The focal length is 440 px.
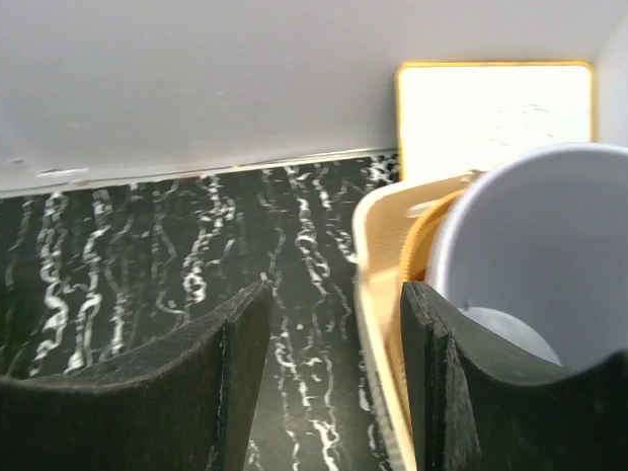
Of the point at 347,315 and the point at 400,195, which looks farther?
the point at 347,315

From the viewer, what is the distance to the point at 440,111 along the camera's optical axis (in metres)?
0.604

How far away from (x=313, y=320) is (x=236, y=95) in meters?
0.313

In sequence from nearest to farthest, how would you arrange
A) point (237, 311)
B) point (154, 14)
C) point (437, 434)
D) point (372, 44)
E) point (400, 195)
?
1. point (437, 434)
2. point (237, 311)
3. point (400, 195)
4. point (154, 14)
5. point (372, 44)

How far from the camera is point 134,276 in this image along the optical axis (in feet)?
1.990

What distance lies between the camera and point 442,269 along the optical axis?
239mm

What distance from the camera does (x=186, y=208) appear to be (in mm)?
656

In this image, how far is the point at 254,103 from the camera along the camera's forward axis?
0.612 metres

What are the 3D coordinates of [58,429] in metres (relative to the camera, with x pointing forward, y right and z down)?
(0.049, -0.027, 0.021)

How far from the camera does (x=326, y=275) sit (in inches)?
23.81

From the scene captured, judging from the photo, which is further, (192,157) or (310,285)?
(192,157)

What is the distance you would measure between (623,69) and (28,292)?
84.1 cm

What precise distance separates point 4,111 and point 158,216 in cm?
21.3

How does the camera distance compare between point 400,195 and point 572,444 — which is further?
point 400,195

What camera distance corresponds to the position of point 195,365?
0.268 ft

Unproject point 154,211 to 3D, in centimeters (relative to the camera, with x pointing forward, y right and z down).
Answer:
(65.4, -22.6, -3.5)

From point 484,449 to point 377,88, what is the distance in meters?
0.611

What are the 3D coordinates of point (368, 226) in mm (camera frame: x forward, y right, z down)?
(428, 54, -9)

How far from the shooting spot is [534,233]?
365mm

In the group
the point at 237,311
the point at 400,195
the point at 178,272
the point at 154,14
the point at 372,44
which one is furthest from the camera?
the point at 178,272

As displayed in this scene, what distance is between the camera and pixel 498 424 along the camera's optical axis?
0.055 meters

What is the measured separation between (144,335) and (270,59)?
0.380 m

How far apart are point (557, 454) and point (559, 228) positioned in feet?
1.173
